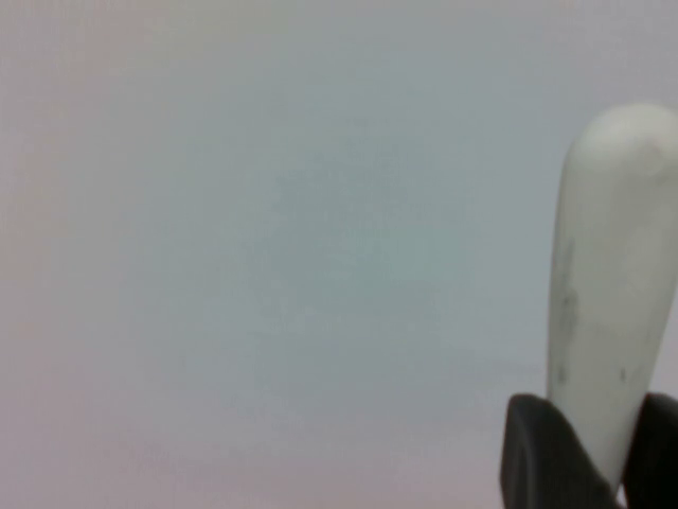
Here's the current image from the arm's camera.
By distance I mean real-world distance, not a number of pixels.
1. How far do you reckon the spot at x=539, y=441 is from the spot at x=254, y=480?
Roughly 0.258 m.
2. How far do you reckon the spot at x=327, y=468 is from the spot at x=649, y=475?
Roughly 0.228 m.
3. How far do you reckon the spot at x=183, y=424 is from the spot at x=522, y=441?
Roughly 0.264 m.
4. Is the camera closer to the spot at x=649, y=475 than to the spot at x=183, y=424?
Yep.
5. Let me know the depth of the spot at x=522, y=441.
Roughly 0.099 m.
